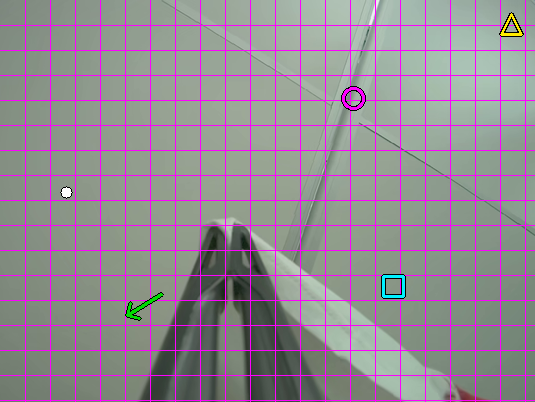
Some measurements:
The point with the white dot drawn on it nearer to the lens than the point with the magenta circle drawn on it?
yes
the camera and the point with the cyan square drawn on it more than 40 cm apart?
yes
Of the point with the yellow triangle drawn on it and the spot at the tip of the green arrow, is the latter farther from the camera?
no
